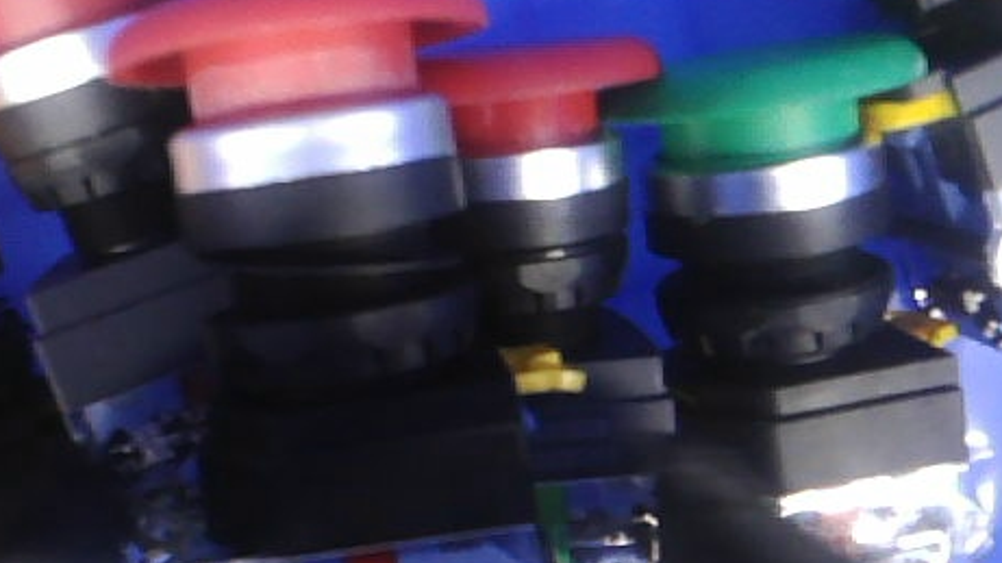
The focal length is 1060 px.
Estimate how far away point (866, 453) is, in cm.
13.1
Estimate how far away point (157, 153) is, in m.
0.124
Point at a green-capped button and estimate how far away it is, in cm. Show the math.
Location: (768, 107)
Endpoints: (762, 48), (780, 161)
Span in the image = √((780 − 762)² + (161 − 48)²) = 114 px
Real span ≈ 1.4 cm
Depth = focal length × real span / span in the image = 1060 × 1.4 / 114 = 13.0 cm
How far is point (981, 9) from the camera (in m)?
0.129
